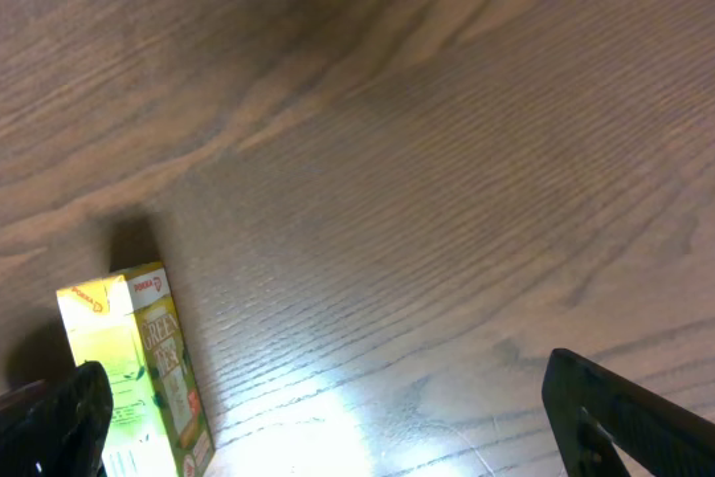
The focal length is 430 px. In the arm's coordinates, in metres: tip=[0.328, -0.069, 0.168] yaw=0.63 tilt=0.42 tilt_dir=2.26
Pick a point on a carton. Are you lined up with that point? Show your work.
Carton: at (117, 309)
Going straight down, the gripper lands at: (325, 289)
Offset right in the picture ≈ -0.107 m
Offset up in the picture ≈ -0.004 m
Picture right, in the arm's axes = (cos(yaw), sin(yaw)) = (cos(0.63), sin(0.63)) = (0.808, 0.589)
Picture up, in the arm's axes = (-sin(yaw), cos(yaw)) = (-0.589, 0.808)
Move = offset right × picture right + offset up × picture up = -0.107 × (0.808, 0.589) + (-0.004) × (-0.589, 0.808) = (-0.084, -0.066) m
Goal = tip + move = (0.328, -0.069) + (-0.084, -0.066) = (0.244, -0.135) m
Length of the move = √((-0.084)² + (-0.066)²) = 0.107 m
Lined up (within 0.02 m)? 0.107 ≥ 0.02, so no
